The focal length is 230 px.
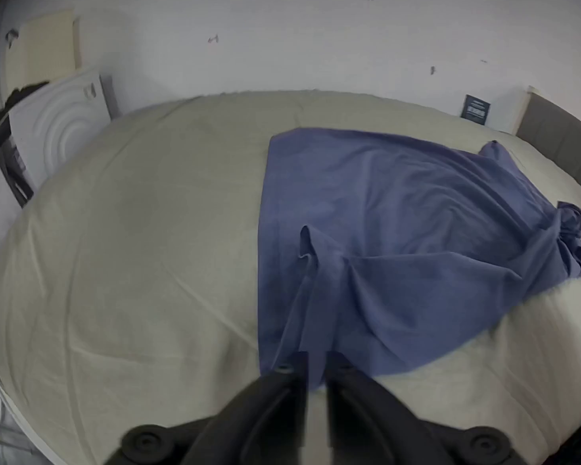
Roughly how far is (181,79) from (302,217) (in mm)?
1101

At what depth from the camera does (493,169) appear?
0.306 meters

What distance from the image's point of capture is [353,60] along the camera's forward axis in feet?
2.526

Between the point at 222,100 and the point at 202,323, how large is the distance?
0.774 meters

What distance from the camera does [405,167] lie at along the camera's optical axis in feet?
0.998

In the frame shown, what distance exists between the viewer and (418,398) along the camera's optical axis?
113 millimetres

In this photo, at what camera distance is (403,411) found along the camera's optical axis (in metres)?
0.047

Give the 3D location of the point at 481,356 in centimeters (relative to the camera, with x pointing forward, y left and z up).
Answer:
(12.3, -16.0, -10.3)

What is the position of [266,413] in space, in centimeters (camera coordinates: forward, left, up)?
(5.3, 0.9, -5.4)

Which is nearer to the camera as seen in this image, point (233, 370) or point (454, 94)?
point (233, 370)

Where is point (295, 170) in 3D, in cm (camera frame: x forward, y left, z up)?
(30.0, -0.5, 8.4)

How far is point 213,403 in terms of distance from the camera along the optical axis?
12.1 centimetres

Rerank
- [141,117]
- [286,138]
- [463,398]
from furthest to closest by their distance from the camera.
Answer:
1. [141,117]
2. [286,138]
3. [463,398]

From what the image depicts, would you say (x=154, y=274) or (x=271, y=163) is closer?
(x=154, y=274)

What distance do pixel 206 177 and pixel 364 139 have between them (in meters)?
0.268

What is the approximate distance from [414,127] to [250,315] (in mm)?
589

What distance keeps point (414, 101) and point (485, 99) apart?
437 millimetres

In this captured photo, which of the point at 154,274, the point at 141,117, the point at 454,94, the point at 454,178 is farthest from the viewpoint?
the point at 454,94

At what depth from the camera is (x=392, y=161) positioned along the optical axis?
315mm

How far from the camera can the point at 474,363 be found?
0.396ft

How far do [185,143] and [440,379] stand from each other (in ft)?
1.747

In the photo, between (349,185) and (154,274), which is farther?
(349,185)

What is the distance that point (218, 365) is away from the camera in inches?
5.52
